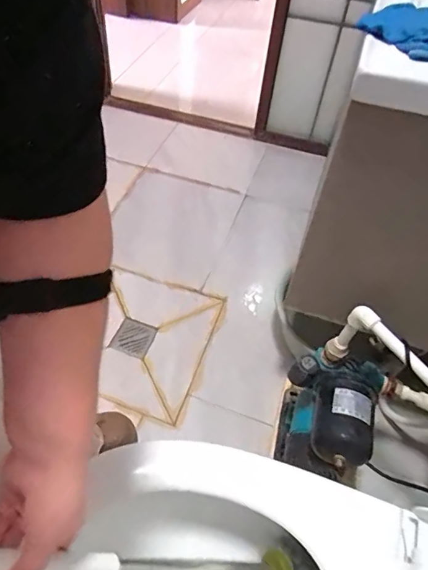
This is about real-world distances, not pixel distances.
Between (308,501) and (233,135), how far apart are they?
5.106ft

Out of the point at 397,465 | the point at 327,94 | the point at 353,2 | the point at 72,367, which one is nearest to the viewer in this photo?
the point at 72,367

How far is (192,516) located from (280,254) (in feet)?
3.31

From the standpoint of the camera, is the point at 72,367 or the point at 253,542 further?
the point at 253,542

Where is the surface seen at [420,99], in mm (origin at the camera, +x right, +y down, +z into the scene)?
(236, -214, 515)

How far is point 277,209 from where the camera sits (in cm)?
171.0

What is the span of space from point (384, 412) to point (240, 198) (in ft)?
2.79

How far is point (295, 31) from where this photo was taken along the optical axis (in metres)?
1.53

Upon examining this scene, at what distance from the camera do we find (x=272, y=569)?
0.57m

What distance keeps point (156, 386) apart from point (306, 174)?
40.15 inches

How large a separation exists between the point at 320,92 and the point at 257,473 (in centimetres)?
141.7

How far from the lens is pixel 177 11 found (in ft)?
7.99

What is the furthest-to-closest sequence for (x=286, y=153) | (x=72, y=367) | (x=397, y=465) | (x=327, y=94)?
(x=286, y=153) > (x=327, y=94) > (x=397, y=465) > (x=72, y=367)

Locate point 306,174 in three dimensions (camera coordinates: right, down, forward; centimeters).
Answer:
(34.9, -42.5, 168.6)

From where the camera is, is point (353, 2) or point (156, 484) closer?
point (156, 484)

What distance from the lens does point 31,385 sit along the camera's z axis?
0.29 meters

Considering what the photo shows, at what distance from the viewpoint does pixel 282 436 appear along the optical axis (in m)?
0.97

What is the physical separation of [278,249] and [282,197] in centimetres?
28.8

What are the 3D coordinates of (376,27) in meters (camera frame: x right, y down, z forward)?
(0.208, -0.334, 0.575)

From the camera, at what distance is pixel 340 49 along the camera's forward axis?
142.2 cm

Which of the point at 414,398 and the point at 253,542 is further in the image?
the point at 414,398

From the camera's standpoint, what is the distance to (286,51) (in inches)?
63.20

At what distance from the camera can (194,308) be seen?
126.6 cm
